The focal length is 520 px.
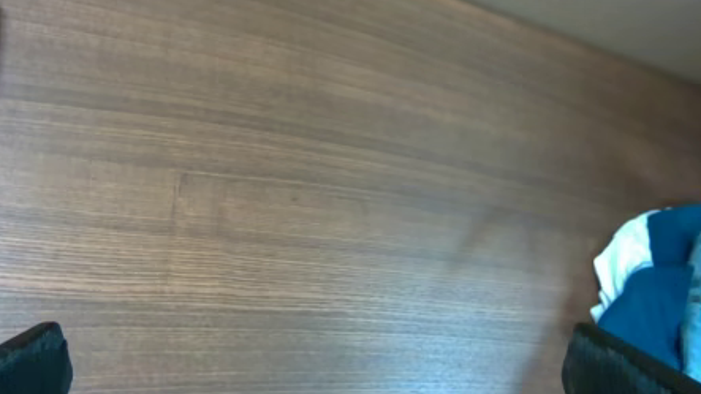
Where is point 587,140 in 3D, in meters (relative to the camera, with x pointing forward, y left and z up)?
(0.663, -0.300, 0.073)

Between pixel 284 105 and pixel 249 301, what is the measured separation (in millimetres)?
177

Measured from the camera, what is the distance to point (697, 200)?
0.742 metres

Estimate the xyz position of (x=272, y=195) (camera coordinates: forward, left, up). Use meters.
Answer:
(0.430, 0.066, 0.002)

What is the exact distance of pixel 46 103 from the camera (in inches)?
14.30

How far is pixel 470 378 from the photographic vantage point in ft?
1.556

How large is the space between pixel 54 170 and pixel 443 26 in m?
0.441

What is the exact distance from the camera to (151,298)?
14.27 inches

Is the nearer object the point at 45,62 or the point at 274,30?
the point at 45,62

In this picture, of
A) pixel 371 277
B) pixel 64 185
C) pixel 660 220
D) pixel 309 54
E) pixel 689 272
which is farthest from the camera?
pixel 660 220

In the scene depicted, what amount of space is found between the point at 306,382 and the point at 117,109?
256 millimetres

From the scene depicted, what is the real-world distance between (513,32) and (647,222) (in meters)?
0.290

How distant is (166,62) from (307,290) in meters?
0.223

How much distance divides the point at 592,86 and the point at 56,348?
0.743 meters

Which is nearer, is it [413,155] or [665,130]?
[413,155]

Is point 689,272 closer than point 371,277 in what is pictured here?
No

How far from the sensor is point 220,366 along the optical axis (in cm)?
37.3

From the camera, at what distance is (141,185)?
0.381m

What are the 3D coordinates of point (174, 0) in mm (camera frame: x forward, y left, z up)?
(438, 156, 174)

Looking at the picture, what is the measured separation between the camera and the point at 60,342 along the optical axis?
0.093 meters

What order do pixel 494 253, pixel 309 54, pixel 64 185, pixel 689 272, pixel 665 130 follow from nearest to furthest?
pixel 64 185
pixel 309 54
pixel 494 253
pixel 689 272
pixel 665 130

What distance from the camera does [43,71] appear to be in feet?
1.207

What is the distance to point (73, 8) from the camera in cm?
39.2
